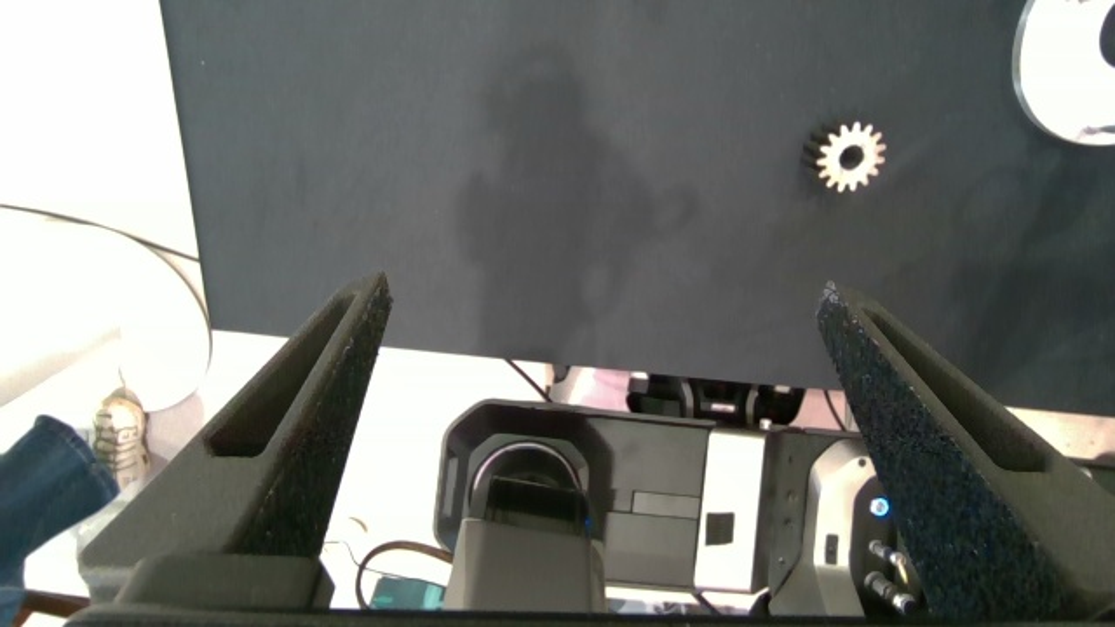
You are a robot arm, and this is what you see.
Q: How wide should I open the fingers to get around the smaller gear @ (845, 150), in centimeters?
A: around 4 centimeters
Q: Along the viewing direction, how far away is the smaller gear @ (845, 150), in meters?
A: around 0.35 meters
